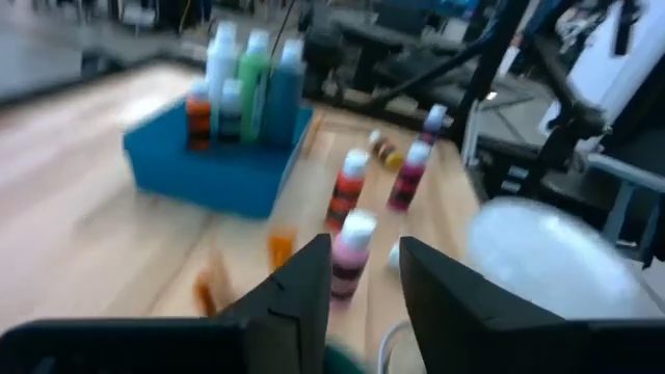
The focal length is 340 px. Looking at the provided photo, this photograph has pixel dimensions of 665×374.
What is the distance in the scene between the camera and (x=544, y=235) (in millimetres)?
194

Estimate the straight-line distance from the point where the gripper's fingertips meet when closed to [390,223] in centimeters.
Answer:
36.7

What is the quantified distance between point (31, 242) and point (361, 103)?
2.143ft

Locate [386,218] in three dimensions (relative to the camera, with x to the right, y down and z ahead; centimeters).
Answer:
(7.1, 4.0, 47.7)

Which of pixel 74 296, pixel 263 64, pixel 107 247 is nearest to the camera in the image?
pixel 74 296

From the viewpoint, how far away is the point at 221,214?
40.1cm

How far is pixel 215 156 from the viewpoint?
1.649 feet

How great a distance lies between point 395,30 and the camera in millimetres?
1164

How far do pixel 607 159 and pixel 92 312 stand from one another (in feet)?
4.94

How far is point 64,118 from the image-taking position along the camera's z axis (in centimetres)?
48.9

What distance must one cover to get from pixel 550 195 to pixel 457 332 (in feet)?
4.85

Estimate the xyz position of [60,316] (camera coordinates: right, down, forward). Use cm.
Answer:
(-21.5, 9.9, 26.0)

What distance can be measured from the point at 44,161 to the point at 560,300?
0.53 metres

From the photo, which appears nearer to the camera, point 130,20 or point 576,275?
point 576,275

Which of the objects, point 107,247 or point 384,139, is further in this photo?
point 384,139

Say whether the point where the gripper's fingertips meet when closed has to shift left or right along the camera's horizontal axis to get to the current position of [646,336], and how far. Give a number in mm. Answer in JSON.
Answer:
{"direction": "right", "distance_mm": 23}

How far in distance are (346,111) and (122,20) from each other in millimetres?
4271

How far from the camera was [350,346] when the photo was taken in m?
0.30

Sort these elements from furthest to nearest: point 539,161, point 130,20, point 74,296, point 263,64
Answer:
point 130,20 → point 539,161 → point 263,64 → point 74,296

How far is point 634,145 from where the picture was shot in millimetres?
1452

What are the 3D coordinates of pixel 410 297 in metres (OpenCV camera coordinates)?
(0.021, 0.030, 0.094)

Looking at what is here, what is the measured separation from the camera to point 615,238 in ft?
4.15

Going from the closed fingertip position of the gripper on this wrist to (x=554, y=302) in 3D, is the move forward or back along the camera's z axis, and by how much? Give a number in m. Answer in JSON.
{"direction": "forward", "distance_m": 0.053}

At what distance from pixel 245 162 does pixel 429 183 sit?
0.32 metres

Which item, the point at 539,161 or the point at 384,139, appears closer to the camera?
the point at 384,139

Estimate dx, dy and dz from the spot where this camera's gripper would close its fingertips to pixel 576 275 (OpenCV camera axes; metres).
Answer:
(0.113, 0.025, 0.061)

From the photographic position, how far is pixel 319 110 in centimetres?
76.6
